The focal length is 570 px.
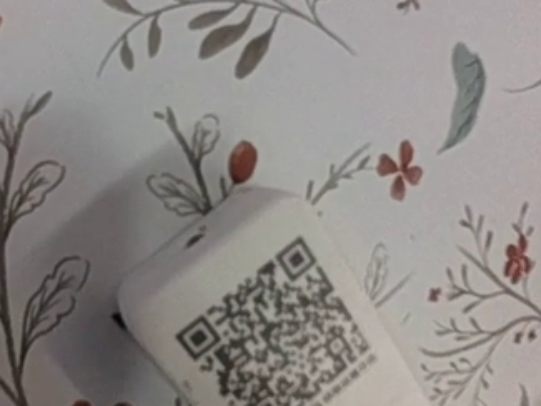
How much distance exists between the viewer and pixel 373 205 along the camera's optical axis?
121 mm

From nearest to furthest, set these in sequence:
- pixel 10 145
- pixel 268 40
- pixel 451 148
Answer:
pixel 10 145 < pixel 268 40 < pixel 451 148

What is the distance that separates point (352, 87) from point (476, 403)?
3.61 inches

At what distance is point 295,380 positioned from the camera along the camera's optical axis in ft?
0.30

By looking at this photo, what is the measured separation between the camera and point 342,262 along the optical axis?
0.09 metres

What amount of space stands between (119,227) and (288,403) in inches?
1.67

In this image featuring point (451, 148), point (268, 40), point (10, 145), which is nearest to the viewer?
point (10, 145)

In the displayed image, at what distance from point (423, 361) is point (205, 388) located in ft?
0.22

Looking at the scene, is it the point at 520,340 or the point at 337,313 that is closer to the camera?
the point at 337,313

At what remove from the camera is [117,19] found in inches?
3.72

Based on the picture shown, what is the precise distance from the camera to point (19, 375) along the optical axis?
0.09 meters

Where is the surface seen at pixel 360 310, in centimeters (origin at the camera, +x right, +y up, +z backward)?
(1.6, -1.8, -9.6)

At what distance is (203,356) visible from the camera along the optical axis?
8.5 cm

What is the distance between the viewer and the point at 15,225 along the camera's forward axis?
8.9cm

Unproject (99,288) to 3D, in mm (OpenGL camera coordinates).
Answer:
(-30, -15, -96)

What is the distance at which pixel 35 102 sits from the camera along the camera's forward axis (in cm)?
8.9

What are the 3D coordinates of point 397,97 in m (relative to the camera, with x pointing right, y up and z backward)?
(0.028, 0.023, -0.123)

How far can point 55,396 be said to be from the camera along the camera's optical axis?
0.305 ft

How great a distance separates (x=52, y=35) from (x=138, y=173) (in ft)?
0.09

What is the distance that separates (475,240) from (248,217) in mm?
74

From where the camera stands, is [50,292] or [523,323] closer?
[50,292]

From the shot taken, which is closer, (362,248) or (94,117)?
(94,117)
